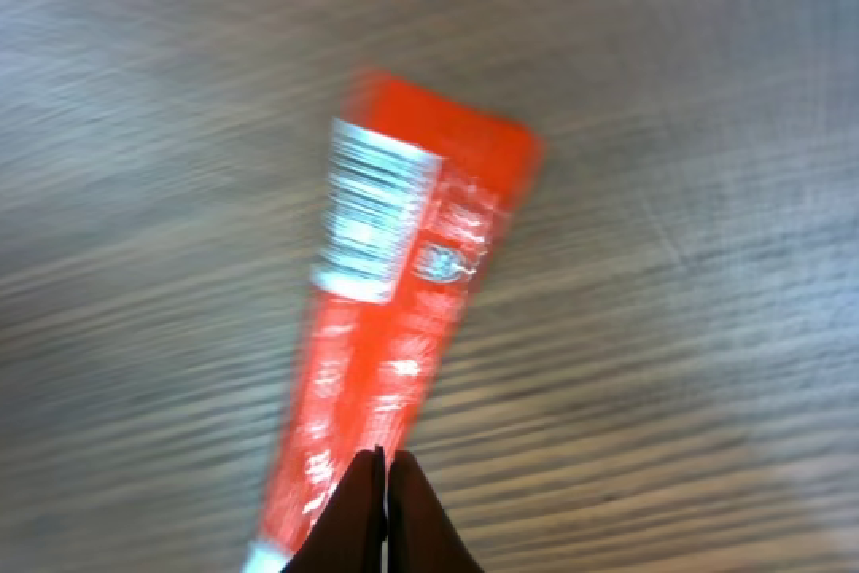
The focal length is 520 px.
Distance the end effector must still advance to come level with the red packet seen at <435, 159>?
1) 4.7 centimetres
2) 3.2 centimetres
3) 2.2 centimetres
2
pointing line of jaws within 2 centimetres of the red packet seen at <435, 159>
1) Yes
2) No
2
